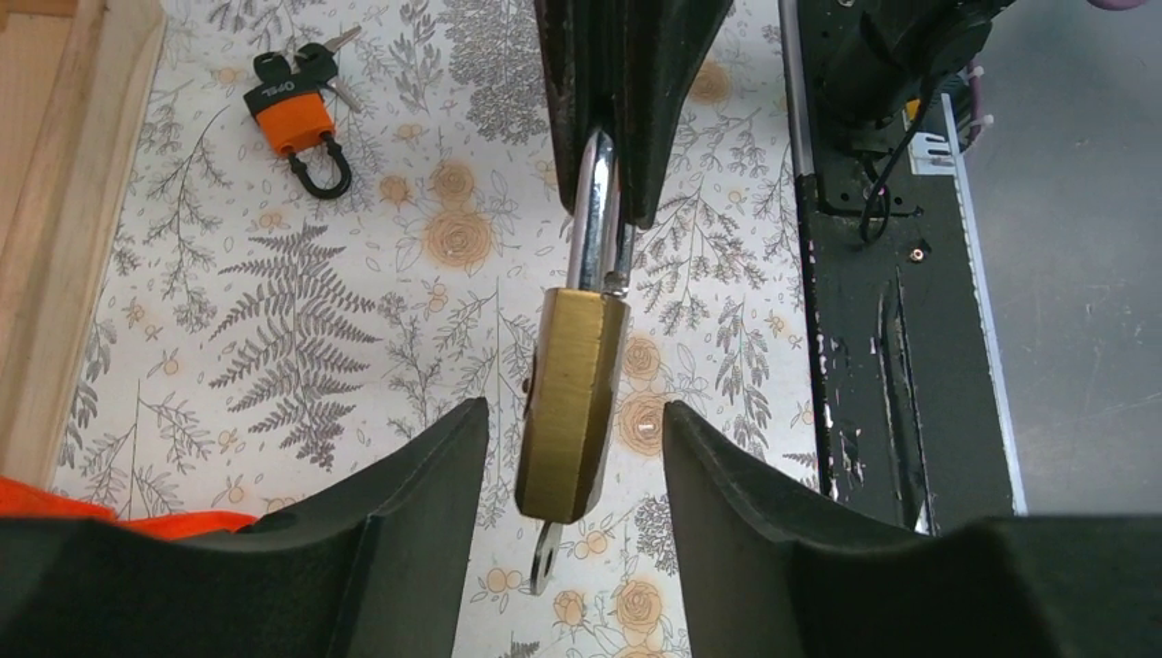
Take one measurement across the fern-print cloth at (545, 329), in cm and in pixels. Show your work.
True size ≈ 44.6 cm
Endpoints: (91, 329), (805, 329)
Size in pixels = 805 - 91 = 714 px
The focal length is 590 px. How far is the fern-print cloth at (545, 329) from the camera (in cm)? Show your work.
Distance from the camera = focal length * true size / size in pixels = 590 * 44.6 / 714 = 36.9 cm
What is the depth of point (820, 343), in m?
0.391
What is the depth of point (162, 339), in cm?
35.2
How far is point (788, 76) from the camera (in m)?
0.451
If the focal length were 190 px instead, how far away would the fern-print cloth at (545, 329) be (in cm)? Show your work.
Distance from the camera = focal length * true size / size in pixels = 190 * 44.6 / 714 = 11.9 cm
